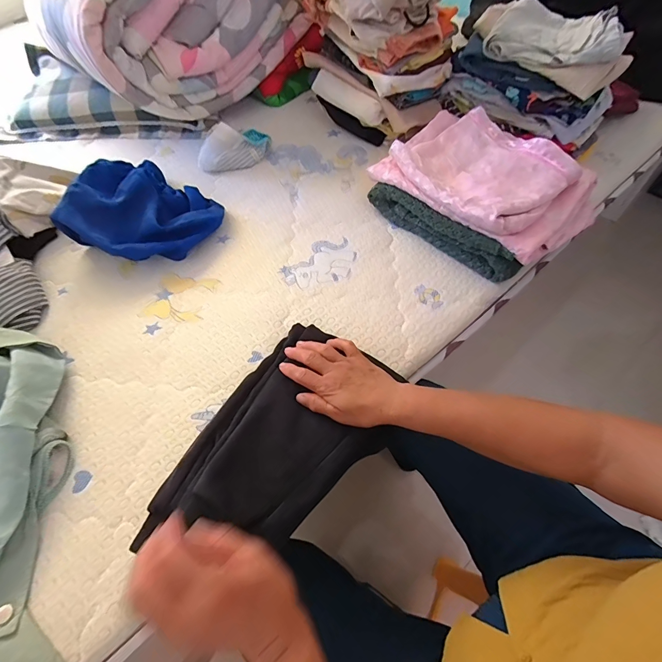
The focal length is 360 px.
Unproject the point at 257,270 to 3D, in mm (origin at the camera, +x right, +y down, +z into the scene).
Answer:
(-128, -106, 624)

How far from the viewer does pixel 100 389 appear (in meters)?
0.516

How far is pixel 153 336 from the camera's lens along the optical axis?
557 millimetres

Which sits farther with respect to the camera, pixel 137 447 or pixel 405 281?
pixel 405 281

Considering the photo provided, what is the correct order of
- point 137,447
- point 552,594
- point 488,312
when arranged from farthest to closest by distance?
point 488,312 > point 137,447 > point 552,594

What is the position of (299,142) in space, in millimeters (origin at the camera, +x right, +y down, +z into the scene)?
(-74, -441, 835)

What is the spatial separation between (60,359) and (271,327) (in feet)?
1.025

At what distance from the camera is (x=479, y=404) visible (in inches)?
15.07

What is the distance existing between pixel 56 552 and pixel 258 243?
1.690 ft

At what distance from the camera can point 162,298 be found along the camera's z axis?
0.596 meters

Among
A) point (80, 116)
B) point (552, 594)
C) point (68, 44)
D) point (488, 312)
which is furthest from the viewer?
point (80, 116)

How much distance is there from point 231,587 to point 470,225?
1.795 ft

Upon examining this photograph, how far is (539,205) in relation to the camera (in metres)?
0.561

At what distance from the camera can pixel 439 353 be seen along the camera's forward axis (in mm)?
532

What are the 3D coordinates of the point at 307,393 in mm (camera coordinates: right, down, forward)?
(-30, 80, 457)

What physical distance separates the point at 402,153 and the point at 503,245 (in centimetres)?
23.5

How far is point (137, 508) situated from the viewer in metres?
0.431

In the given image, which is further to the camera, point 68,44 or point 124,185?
point 68,44

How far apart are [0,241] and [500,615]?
2.966ft

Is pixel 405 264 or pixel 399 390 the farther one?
pixel 405 264

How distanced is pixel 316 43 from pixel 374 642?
3.726 feet

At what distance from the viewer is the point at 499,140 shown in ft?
2.087

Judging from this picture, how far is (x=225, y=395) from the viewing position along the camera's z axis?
497 mm
